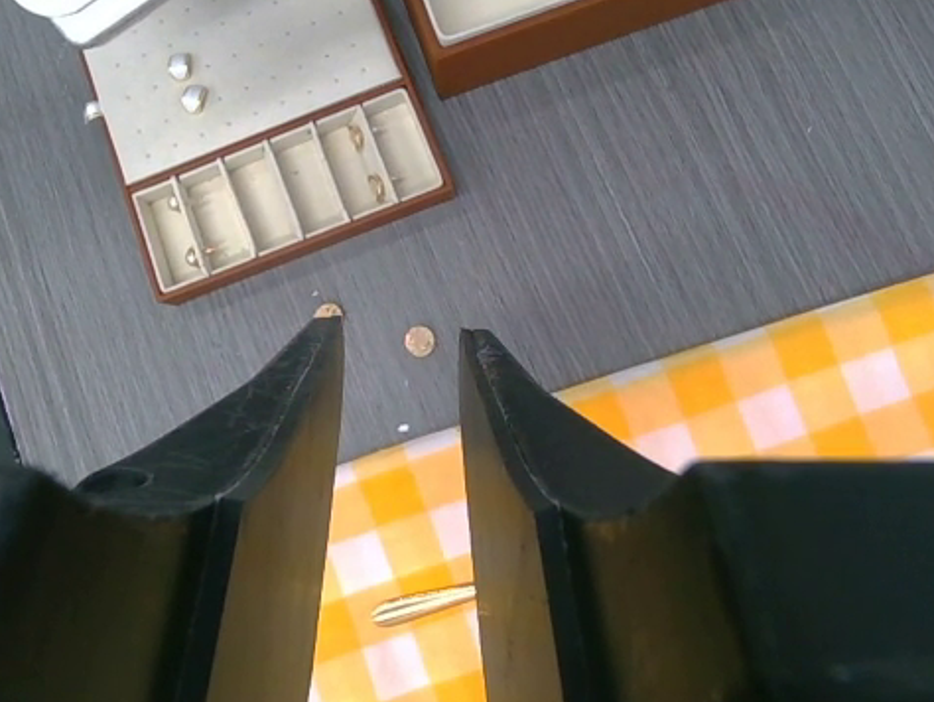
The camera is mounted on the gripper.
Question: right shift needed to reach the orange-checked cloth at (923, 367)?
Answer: yes

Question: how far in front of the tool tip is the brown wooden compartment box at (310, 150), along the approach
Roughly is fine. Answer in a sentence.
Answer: The gripper's remaining advance to be level with the brown wooden compartment box at (310, 150) is 21 cm.

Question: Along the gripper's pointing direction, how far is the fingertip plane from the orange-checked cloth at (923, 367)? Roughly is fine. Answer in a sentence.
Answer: Moving straight along its axis, the tool tip reaches the level of the orange-checked cloth at (923, 367) after 11 cm.

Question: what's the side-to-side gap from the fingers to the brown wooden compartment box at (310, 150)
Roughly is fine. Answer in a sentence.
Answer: The lateral shift required before the jaws line up with the brown wooden compartment box at (310, 150) is 5 cm to the left.

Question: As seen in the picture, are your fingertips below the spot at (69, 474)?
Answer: No.

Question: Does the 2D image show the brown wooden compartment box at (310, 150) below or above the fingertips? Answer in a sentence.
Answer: The brown wooden compartment box at (310, 150) appears above the fingertips in the 2D image.

